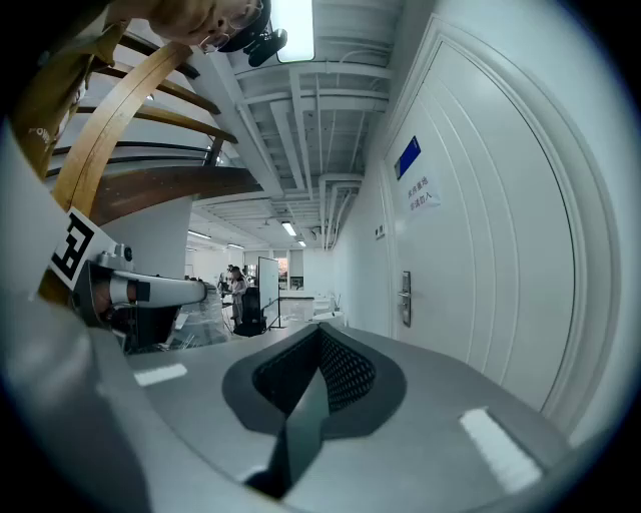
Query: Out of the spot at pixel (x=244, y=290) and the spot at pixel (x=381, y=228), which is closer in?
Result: spot at pixel (x=381, y=228)
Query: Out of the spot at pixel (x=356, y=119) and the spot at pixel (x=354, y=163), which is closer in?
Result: spot at pixel (x=356, y=119)
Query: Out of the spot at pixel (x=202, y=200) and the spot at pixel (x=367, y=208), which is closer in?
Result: spot at pixel (x=367, y=208)
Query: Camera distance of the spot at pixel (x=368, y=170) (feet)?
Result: 4.6
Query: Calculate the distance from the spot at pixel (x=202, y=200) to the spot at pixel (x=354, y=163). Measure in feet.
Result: 7.8
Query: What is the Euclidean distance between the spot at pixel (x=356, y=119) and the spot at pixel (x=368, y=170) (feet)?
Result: 1.7
